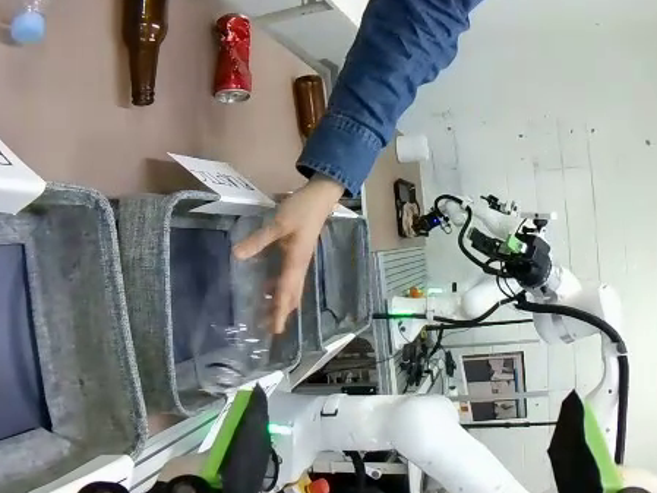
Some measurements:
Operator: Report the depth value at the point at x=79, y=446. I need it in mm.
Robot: 415 mm from the camera.
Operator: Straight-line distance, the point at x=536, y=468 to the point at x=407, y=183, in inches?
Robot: Estimated: 81.0 in.
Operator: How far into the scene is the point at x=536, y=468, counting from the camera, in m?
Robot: Around 3.048 m.
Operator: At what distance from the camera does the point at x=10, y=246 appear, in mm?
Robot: Roughly 411 mm from the viewpoint.
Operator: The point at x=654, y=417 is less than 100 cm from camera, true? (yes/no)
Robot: no
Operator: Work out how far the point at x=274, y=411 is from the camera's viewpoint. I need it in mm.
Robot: I'd say 1016 mm.
